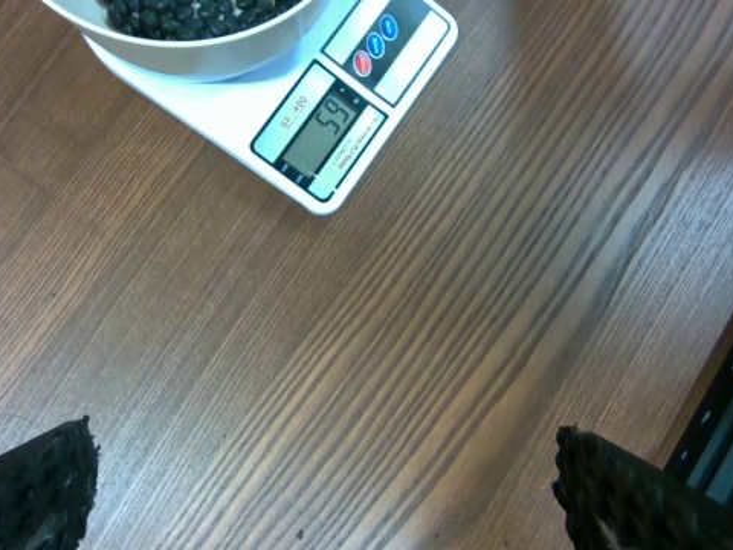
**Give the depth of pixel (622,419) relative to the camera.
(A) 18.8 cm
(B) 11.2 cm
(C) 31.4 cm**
C

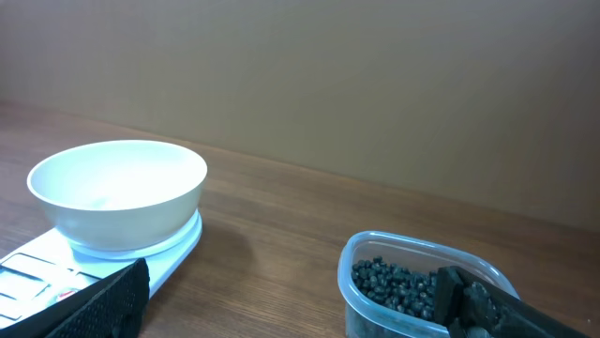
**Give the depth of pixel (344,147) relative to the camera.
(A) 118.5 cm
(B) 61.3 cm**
B

